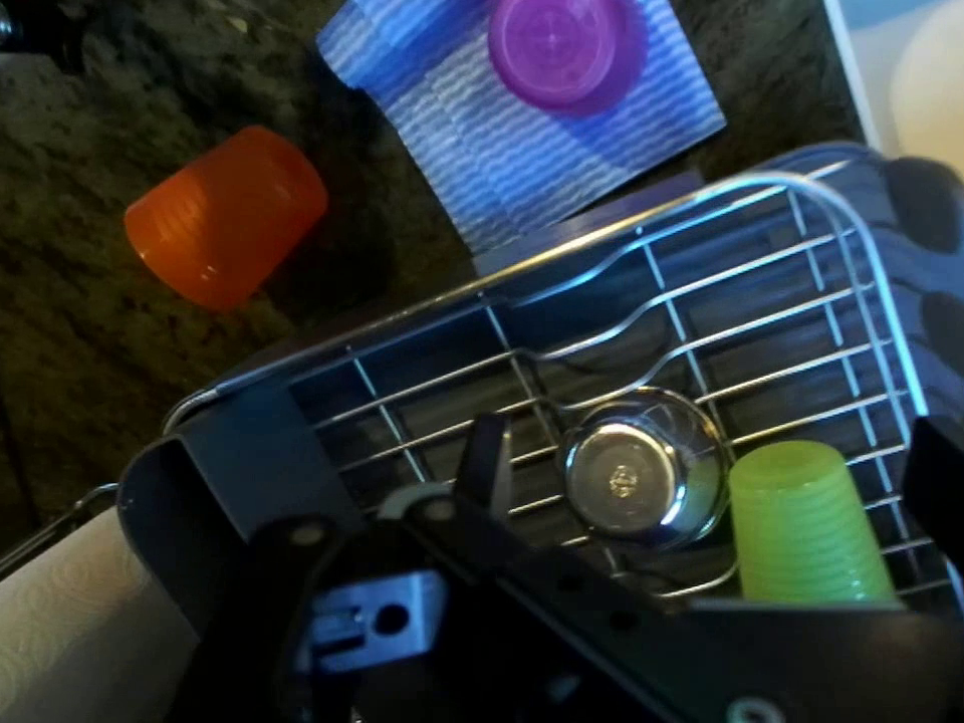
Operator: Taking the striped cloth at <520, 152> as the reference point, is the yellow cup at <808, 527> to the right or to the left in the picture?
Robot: Right
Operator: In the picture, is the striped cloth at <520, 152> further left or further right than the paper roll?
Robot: Right
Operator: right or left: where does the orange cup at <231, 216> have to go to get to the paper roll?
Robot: Left
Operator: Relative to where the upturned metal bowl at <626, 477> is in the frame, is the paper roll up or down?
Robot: Down
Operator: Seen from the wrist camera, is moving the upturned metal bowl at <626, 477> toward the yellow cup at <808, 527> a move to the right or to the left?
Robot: Right
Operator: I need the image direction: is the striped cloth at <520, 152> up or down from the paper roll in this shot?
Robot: Up
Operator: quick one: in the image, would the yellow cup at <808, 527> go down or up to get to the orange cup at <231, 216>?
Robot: Up
